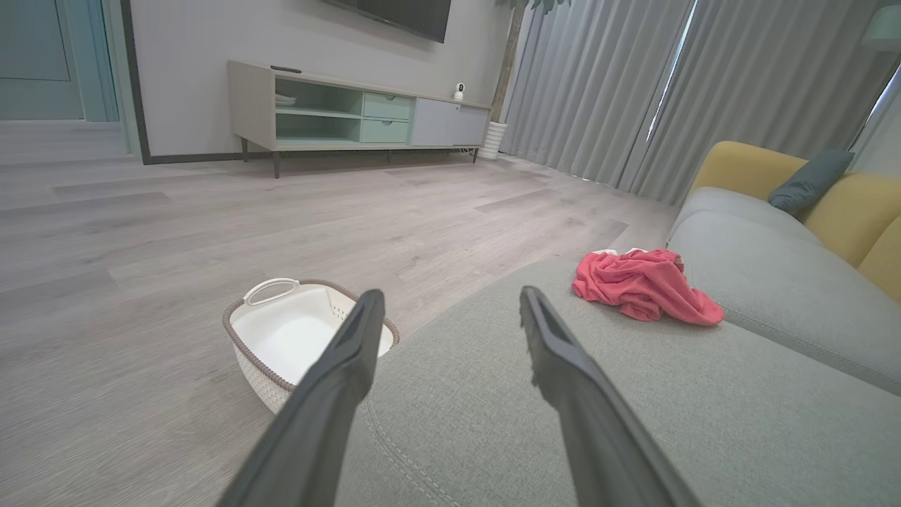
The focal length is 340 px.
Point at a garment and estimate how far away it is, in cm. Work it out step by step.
Pixel: (636, 280)
Endpoints: (646, 321), (651, 250)
Apparent span = √((651 - 646)² + (321 - 250)²) = 71 px
Real span ≈ 8.9 cm
Distance from the camera = focal length × real span / apparent span = 340 × 8.9 / 71 = 42.6 cm
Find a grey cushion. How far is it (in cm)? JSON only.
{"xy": [774, 430], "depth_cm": 28.9}
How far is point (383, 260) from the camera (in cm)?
122.2
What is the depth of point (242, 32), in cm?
166.2
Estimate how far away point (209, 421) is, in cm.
59.3
